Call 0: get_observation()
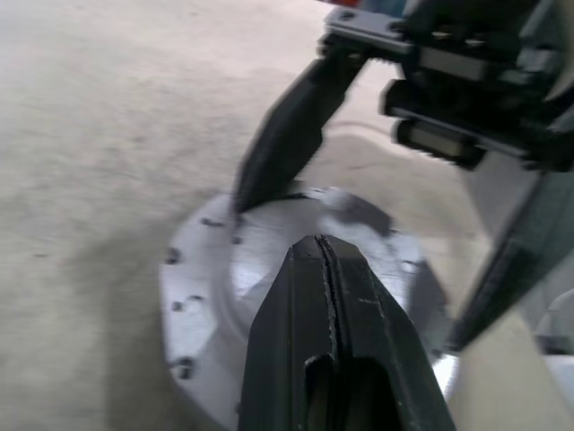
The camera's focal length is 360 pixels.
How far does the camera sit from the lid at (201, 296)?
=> 107 millimeters
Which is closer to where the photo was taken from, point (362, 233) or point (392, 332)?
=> Point (392, 332)
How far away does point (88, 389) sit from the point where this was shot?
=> 102 millimeters
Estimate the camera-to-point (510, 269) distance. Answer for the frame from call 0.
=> 94 millimeters
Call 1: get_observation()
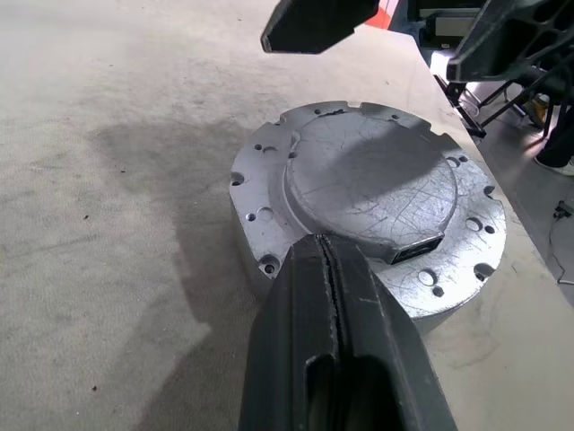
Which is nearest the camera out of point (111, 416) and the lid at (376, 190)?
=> Point (111, 416)
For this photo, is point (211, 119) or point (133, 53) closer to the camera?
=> Point (211, 119)
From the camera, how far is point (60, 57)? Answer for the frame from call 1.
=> 213 millimeters
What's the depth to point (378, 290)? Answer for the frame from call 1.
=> 72 millimeters
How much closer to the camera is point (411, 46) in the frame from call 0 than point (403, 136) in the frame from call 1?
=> 24 millimeters
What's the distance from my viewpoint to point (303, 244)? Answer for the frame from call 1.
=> 95 millimeters
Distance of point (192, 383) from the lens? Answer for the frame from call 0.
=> 89 millimeters
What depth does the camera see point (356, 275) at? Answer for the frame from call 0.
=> 72 millimeters
